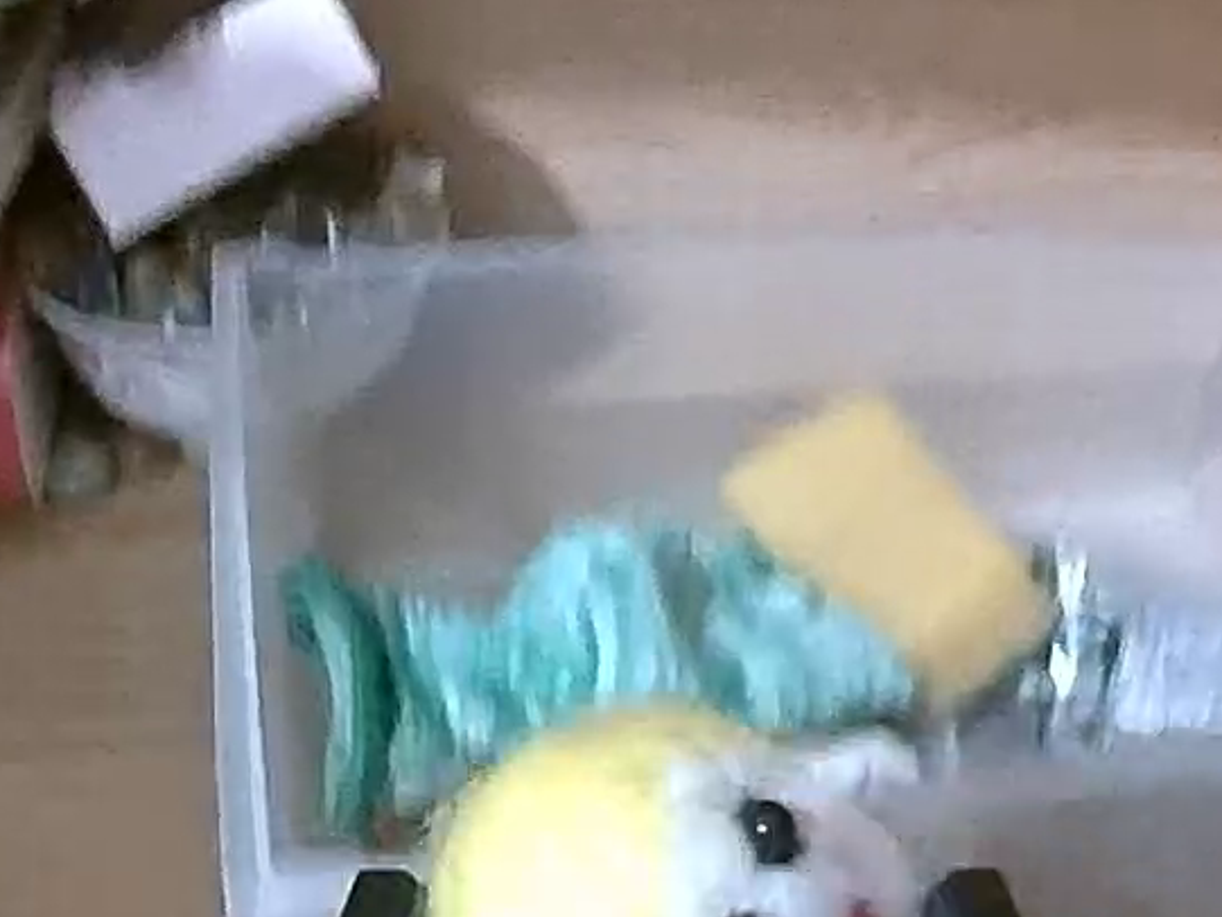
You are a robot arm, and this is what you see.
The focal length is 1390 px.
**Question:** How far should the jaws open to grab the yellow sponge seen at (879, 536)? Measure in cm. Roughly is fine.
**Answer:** 3 centimetres

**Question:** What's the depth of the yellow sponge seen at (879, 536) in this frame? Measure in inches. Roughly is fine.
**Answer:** 10 inches

